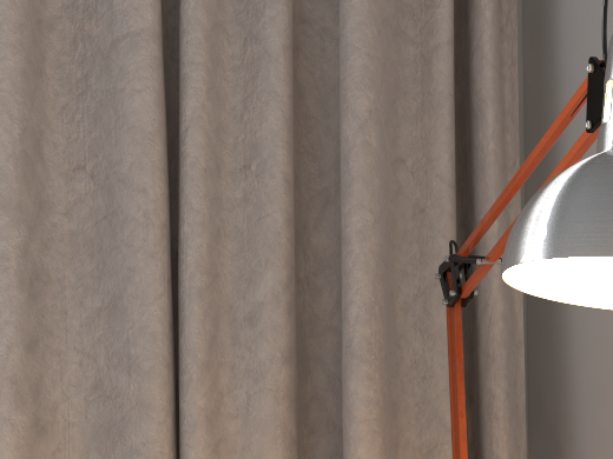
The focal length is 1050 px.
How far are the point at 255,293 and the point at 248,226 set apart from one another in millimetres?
78

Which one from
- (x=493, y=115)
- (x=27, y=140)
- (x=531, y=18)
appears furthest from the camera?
(x=531, y=18)

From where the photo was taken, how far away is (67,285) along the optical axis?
3.89 feet

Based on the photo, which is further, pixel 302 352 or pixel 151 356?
pixel 302 352

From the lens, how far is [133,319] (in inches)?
45.8

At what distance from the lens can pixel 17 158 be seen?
1129 millimetres

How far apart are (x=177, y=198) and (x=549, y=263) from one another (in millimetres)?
642

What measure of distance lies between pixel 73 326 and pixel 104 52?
0.31m

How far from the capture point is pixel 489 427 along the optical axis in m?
1.20

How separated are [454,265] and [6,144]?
0.49 m

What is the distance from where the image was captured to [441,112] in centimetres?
124

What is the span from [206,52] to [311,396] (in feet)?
1.39

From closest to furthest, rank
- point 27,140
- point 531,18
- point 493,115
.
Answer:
point 27,140 → point 493,115 → point 531,18

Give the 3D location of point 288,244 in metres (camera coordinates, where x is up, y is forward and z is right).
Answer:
(-0.02, 1.21, -0.02)

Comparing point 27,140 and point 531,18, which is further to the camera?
point 531,18

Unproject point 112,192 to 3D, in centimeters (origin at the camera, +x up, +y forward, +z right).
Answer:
(4, 118, -21)

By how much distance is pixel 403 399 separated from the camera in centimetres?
122

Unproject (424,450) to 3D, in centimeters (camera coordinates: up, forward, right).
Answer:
(-26, 121, 14)

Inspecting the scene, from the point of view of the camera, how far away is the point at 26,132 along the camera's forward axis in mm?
1143

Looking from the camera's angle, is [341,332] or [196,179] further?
[341,332]

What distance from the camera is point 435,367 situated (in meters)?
1.22

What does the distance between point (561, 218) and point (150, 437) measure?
0.69 m

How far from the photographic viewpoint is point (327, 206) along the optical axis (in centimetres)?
128
